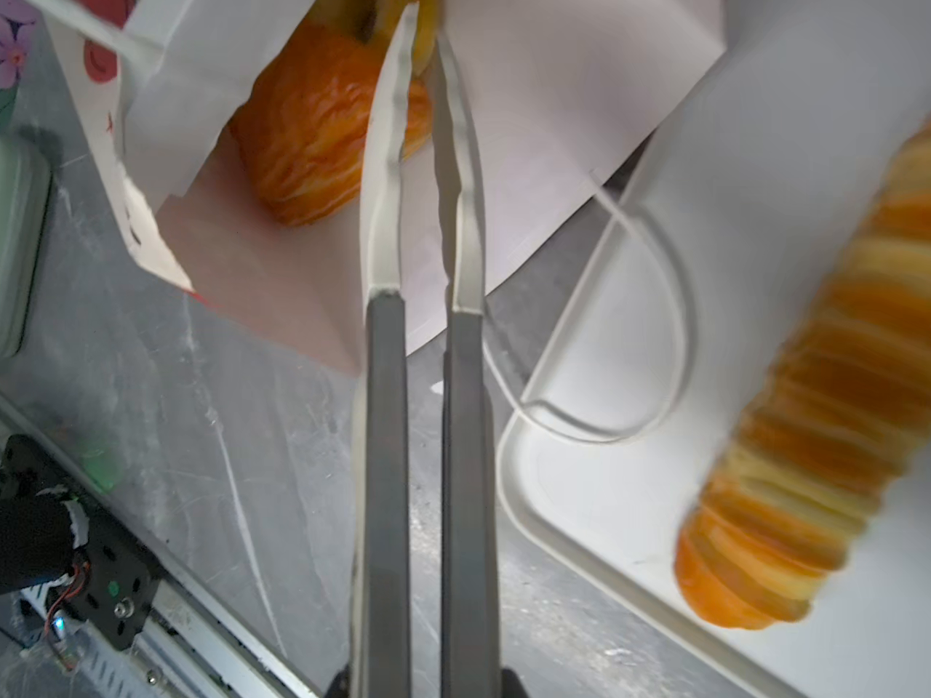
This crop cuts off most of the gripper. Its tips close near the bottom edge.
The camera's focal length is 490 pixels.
Give the lateral move that would center the gripper on the orange pastry at (x=300, y=122). Tell me briefly. Answer: 5.7 cm left, roughly.
Need the vertical delta between the gripper's pointing axis and the orange pastry at (x=300, y=122) in tool coordinates. Tell me briefly. Answer: Jog 10.0 cm up.
Along the gripper's forward direction, how far do the fingertips have left to the orange pastry at (x=300, y=122)? Tell me briefly. Answer: 21.8 cm from the fingertips.
